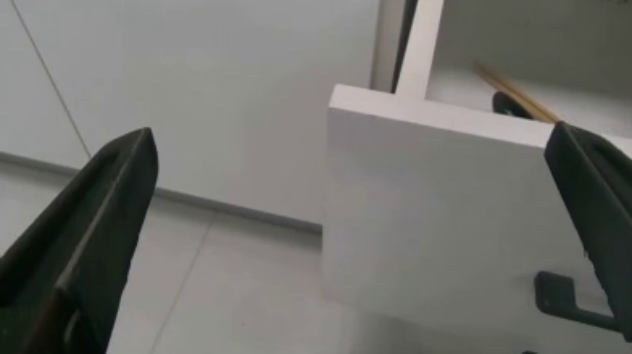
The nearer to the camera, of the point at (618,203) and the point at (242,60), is the point at (618,203).
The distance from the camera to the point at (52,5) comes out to 0.529 metres.
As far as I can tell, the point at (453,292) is 0.348 metres from the camera.
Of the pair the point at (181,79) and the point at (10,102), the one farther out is the point at (10,102).
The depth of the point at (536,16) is 0.578 metres.
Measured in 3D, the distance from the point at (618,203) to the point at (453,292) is 0.261 metres.
